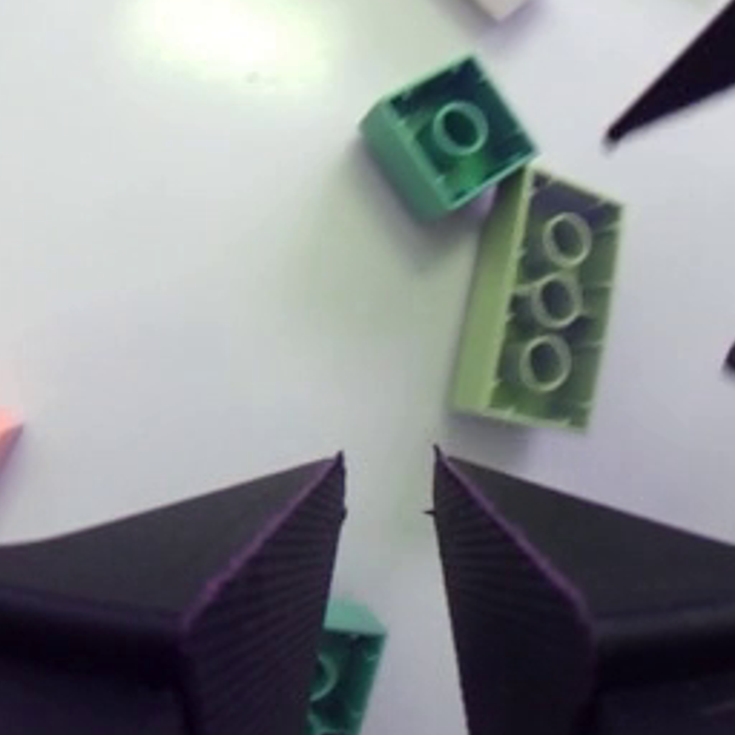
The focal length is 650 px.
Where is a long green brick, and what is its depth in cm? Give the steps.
Pixel: (538, 314)
Endpoints: (517, 419), (563, 183)
Span in the image = sqrt((563 - 517)**2 + (419 - 183)**2) = 240 px
True span ~ 6.1 cm
Depth = focal length * true span / span in the image = 650 * 6.1 / 240 = 16.5 cm
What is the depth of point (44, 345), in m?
0.139
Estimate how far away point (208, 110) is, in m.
0.156
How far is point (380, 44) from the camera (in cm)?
17.2
